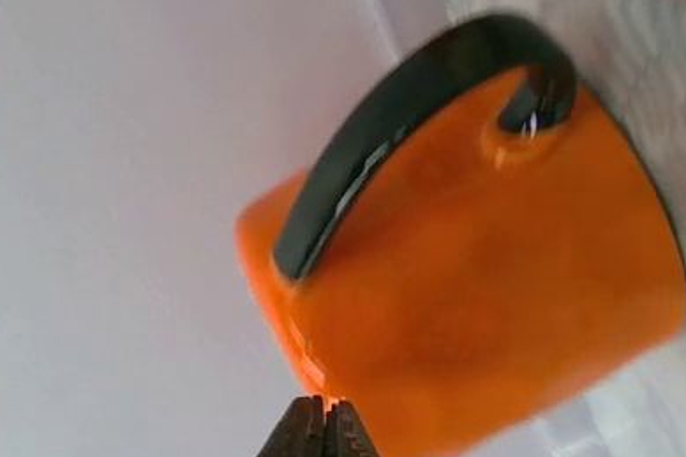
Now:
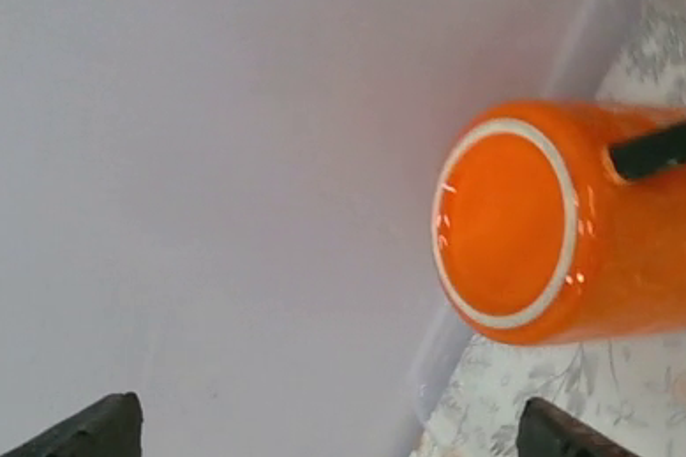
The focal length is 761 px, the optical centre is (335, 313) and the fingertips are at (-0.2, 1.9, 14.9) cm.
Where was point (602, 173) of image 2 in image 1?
[278, 289]
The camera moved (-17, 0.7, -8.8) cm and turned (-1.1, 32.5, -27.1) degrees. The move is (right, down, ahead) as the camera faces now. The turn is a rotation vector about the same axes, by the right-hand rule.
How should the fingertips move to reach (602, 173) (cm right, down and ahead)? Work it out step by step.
Match in image 1: (278, 289)
Lens distortion: small
Corrected for the turn = (278, 289) rotated by (1.1, -32.5, 27.1) degrees = (-185, 120)
Parallax in x = -185 - 602 = -787 px
Pixels from centre = -185 - 335 = -520 px
Depth = (focal length * move right - pixels from centre * move ahead) / parallax = (761 * (-17) - (-520) * (-8.8)) / (-787) = (-12937 - 4576) / (-787) = -17513 / (-787) = 22.3 cm
Right of the camera = (x - centre x) * depth / focal length = (602 - 335) * 22.3 / 761 = 7.8 cm
Down from the camera = (y - centre y) * depth / focal length = (173 - 313) * 22.3 / 761 = -4.1 cm
Offset = (right, down, depth) - fingertips = (7.8, -4.1, 22.3) - (-0.2, 1.9, 14.9) = (8.0, -6.0, 7.4) cm
Between the fingers? no
